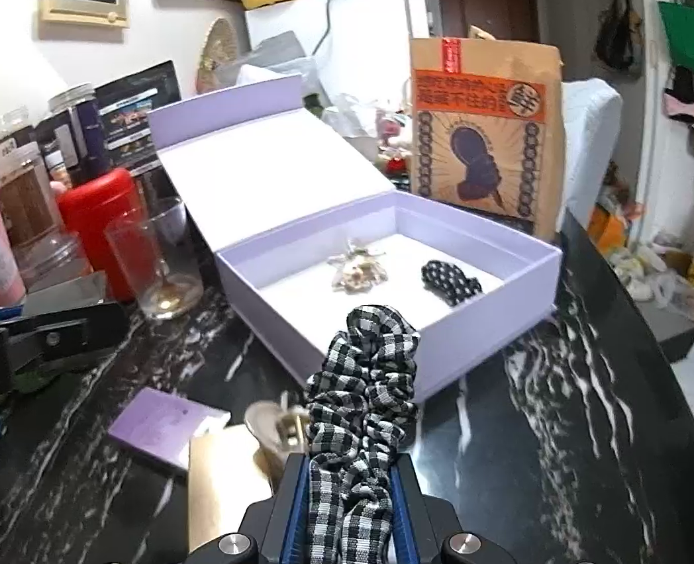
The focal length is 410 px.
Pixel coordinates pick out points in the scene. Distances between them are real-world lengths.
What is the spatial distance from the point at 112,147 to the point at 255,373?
39.1 centimetres

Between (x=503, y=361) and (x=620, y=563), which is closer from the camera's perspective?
(x=620, y=563)

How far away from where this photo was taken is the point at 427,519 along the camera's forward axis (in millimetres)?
76

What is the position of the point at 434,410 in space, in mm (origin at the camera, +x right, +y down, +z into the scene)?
(58, 82, 252)

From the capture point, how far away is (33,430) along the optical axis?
0.890 ft

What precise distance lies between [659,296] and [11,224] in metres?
2.129

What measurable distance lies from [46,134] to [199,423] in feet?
1.609

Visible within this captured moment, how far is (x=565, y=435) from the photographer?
216 mm

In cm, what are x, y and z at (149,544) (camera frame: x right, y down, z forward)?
(-11.8, 14.8, 18.1)

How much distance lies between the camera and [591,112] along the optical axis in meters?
0.519

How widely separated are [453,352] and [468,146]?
23.5 centimetres

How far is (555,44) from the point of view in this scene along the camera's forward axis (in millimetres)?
2723

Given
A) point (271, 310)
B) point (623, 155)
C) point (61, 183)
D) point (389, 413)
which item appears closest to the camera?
point (389, 413)

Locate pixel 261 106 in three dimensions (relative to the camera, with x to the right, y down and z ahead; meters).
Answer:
(-0.117, -0.252, 0.532)

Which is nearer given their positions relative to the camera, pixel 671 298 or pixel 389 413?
pixel 389 413

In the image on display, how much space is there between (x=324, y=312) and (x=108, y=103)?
16.62 inches

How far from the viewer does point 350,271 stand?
0.374 meters

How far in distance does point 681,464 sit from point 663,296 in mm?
1798

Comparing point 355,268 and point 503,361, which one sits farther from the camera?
point 355,268

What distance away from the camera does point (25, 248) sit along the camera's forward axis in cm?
33.5

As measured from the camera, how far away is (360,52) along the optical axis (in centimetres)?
102.2

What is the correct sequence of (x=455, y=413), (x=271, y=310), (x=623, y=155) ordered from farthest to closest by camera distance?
1. (x=623, y=155)
2. (x=271, y=310)
3. (x=455, y=413)

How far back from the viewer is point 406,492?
8.8 cm
